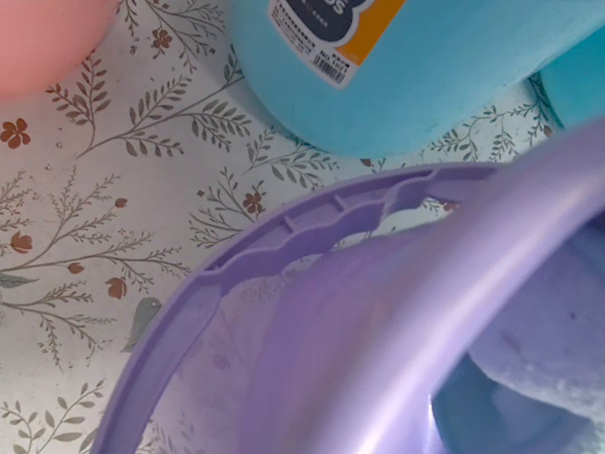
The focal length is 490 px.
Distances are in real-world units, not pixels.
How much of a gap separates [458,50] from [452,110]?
5.1 centimetres

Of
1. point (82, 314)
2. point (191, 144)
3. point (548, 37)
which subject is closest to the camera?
point (548, 37)

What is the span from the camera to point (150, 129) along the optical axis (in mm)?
289

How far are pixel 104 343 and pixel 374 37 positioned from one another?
18.6 centimetres

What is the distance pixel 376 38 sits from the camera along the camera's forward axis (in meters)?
0.224

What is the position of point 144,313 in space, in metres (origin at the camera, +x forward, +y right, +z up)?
(0.254, -0.087, -0.045)

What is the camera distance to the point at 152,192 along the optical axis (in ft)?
0.910

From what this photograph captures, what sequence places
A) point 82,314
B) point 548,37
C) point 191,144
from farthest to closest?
1. point 191,144
2. point 82,314
3. point 548,37

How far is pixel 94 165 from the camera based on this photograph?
0.882 feet

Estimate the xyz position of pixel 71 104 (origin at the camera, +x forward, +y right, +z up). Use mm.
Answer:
(275, -136, 67)

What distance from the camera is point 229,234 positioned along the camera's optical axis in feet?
0.944

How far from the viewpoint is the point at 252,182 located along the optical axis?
0.997ft

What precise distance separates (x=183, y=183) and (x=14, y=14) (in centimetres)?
12.2

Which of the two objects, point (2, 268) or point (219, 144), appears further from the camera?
point (219, 144)

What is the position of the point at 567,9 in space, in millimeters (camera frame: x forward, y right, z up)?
(197, 86, 67)

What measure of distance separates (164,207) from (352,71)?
120 millimetres

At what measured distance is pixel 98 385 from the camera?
233 mm

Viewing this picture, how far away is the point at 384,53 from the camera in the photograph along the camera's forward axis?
22.9cm

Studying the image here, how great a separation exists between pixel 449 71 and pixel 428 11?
3.3 centimetres

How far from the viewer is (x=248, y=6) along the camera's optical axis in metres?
0.269

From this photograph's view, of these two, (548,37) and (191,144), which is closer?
(548,37)

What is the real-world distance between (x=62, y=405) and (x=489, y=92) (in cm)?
25.3
